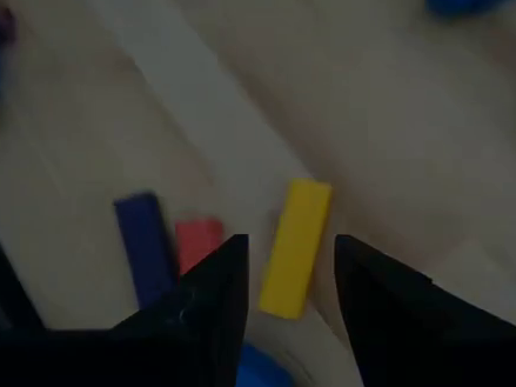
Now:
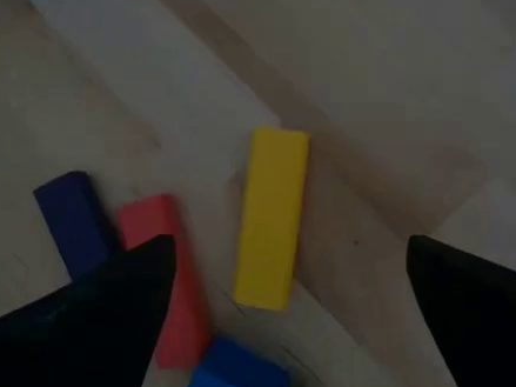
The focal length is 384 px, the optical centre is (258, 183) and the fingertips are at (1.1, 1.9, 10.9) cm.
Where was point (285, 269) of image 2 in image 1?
[301, 289]
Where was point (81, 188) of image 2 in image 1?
[150, 206]
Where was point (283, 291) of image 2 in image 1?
[299, 305]
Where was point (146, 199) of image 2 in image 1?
[198, 220]
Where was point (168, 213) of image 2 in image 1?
[215, 234]
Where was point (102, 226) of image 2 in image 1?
[163, 238]
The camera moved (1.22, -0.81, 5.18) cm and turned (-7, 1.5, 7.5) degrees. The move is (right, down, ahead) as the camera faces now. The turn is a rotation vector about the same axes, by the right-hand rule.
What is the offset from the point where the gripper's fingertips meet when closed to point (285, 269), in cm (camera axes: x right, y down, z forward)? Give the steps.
Match in image 1: (301, 289)
Lens distortion: small
Without the rotation = (301, 289) rotated by (7, -1.5, -7.5) degrees = (300, 234)
Disparity in y = 234 - 269 = -35 px
Pixels from centre = 234 - 183 = 51 px
Depth = (focal length * move down - pixels from centre * move ahead) / disparity = (384 * (-0.81) - 51 * 5.18) / (-35) = (-311.04 - 264.18) / (-35) = -575.22 / (-35) = 16.4 cm
Right of the camera = (x - centre x) * depth / focal length = (285 - 258) * 16.4 / 384 = 1.2 cm
Down from the camera = (y - centre y) * depth / focal length = (269 - 183) * 16.4 / 384 = 3.7 cm
From the fingertips = (right, down, depth) - fingertips = (1.2, 3.7, 16.4) - (1.1, 1.9, 10.9) = (0.1, 1.8, 5.5) cm
Would the fingertips close on that exact spot? no
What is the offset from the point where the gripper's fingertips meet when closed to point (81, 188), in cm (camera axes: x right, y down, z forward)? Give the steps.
Match in image 1: (150, 206)
Lens distortion: small
Without the rotation = (150, 206) rotated by (7, -1.5, -7.5) degrees = (140, 174)
Disparity in x = 140 - 81 = 59 px
Pixels from centre = 140 - 258 = -118 px
Depth = (focal length * move right - pixels from centre * move ahead) / disparity = (384 * 1.22 - (-118) * 5.18) / 59 = (468.48 - (-611.24)) / 59 = 1079.72 / 59 = 18.3 cm
Right of the camera = (x - centre x) * depth / focal length = (81 - 258) * 18.3 / 384 = -8.4 cm
Down from the camera = (y - centre y) * depth / focal length = (188 - 183) * 18.3 / 384 = 0.2 cm
From the fingertips = (right, down, depth) - fingertips = (-8.4, 0.2, 18.3) - (1.1, 1.9, 10.9) = (-9.5, -1.7, 7.4) cm
Would the fingertips close on that exact spot? no
